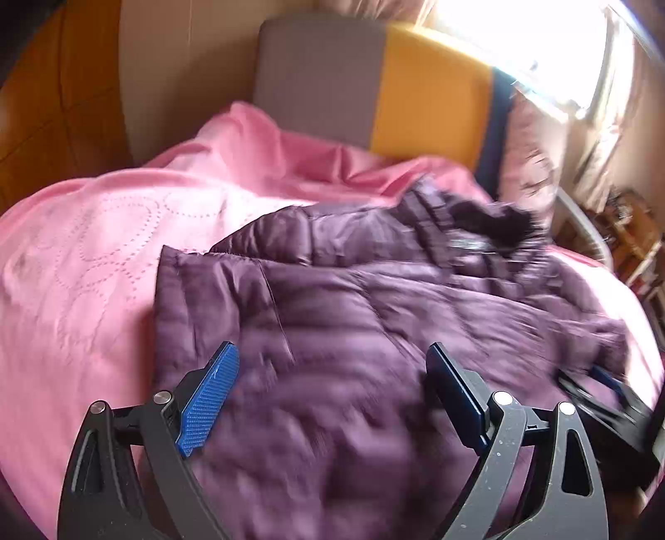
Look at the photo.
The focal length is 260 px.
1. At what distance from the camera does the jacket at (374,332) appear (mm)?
Maybe 115 mm.
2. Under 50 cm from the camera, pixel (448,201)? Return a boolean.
true
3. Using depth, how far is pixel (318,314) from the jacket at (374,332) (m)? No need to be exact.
Looks like 0.03 m.
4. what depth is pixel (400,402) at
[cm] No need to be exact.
Its depth is about 9 cm.
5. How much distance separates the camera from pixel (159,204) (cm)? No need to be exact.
Looks like 22 cm.
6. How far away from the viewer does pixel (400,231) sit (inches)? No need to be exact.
Looks like 8 in.
